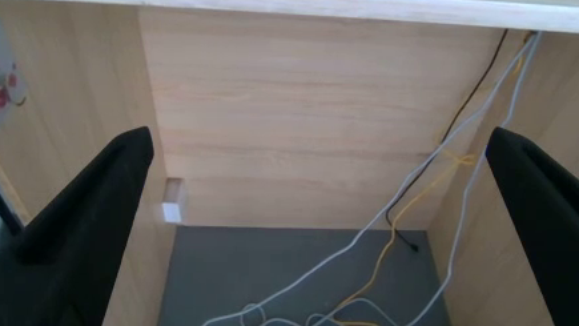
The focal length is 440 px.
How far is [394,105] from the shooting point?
93.8 cm

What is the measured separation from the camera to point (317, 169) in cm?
107.5

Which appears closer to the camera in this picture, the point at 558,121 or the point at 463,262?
the point at 558,121

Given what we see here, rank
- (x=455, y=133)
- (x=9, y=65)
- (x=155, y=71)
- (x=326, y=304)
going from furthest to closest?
(x=326, y=304)
(x=455, y=133)
(x=155, y=71)
(x=9, y=65)

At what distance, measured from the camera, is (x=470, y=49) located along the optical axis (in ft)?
2.765

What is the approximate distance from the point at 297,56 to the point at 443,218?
62.2 cm

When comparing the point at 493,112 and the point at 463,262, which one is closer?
the point at 493,112

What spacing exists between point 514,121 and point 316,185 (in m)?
0.479

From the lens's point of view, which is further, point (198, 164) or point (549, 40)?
point (198, 164)

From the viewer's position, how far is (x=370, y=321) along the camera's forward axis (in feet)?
3.614

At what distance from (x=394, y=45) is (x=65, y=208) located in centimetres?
80.9

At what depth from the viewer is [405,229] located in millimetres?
1271

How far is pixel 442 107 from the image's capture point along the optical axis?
3.107 feet

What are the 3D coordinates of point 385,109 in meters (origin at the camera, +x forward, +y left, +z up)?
(0.947, -0.203, 0.112)

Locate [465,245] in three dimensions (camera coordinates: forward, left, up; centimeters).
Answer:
(105.5, -41.9, -20.2)

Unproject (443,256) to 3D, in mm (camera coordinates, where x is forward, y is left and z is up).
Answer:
(1164, -405, -251)

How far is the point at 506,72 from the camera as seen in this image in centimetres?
87.0

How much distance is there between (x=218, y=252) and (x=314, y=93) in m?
0.531

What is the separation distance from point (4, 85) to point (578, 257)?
47.0cm

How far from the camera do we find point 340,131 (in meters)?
0.983

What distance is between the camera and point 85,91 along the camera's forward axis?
562 mm

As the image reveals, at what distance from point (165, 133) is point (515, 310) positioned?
0.806 meters

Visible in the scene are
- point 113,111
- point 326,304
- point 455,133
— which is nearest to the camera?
point 113,111
